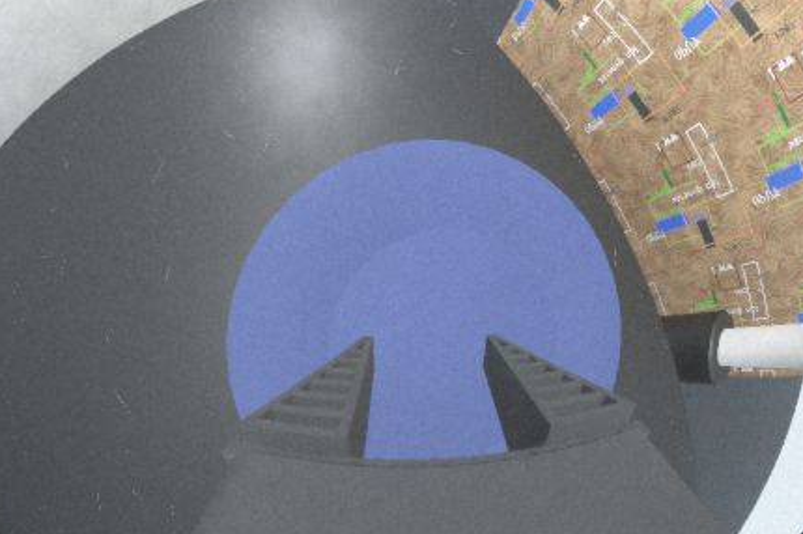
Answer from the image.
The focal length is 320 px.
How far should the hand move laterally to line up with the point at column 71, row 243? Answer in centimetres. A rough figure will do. 26 centimetres to the left.
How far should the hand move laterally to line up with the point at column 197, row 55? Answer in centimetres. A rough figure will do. 19 centimetres to the left.
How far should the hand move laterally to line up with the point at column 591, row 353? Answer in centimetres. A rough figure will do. 12 centimetres to the right.
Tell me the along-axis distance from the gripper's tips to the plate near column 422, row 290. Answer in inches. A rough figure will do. 3 inches.
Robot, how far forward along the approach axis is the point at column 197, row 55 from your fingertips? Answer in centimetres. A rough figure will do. 12 centimetres.
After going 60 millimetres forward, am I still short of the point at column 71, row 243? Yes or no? No.
